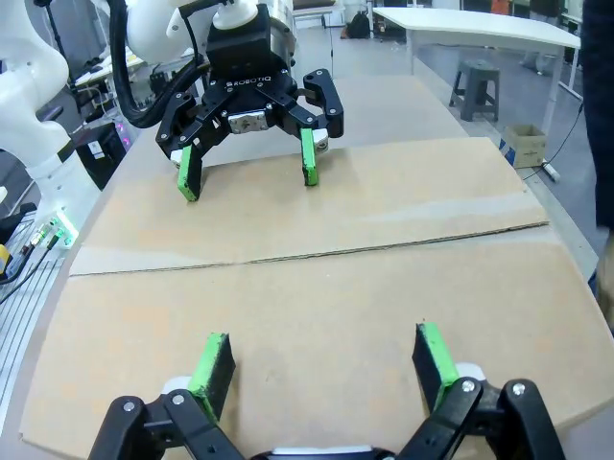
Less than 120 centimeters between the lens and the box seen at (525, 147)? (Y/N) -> N
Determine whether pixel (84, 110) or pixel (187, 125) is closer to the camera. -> pixel (187, 125)
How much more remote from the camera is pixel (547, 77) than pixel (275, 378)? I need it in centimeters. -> 275.6
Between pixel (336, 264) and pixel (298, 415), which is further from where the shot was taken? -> pixel (336, 264)
